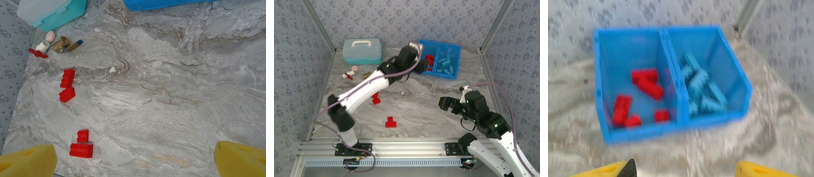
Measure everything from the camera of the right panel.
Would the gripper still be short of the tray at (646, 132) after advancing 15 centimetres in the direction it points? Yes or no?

Yes.

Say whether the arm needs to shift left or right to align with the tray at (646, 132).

left

